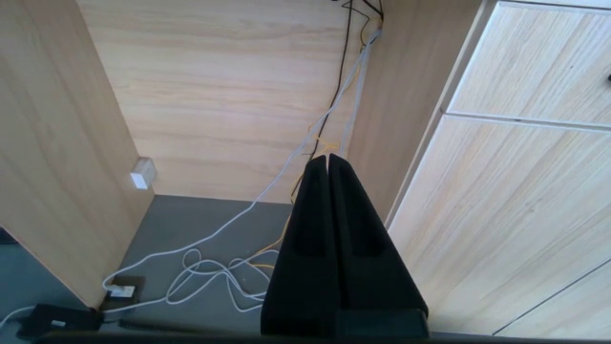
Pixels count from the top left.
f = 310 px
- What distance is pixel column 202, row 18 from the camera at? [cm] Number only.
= 79.0
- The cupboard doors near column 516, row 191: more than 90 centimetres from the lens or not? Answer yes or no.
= no
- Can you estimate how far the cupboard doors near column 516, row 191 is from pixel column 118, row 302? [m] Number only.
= 1.118
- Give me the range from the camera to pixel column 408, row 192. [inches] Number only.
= 19.6
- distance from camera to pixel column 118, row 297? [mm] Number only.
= 1024
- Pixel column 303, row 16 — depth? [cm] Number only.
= 77.4
